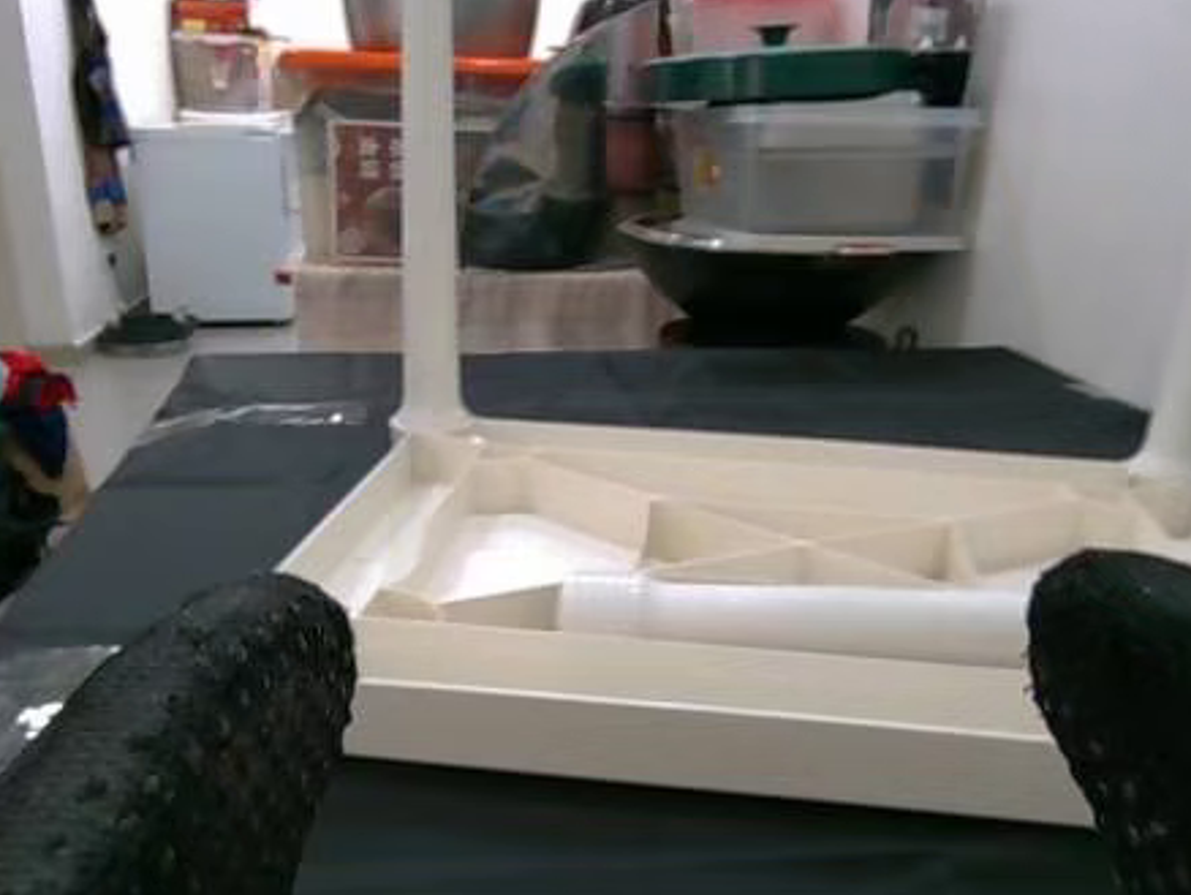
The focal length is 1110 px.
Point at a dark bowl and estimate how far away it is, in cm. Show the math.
Position in the image: (694, 270)
Edge pixels: (643, 270), (880, 298)
Apparent size = sqrt((880 - 643)^2 + (298 - 270)^2) = 239 px
True size ≈ 24.2 cm
Depth = focal length * true size / apparent size = 1110 * 24.2 / 239 = 112.4 cm
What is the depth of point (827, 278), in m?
1.08
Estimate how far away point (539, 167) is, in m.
1.30
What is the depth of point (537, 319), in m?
1.30
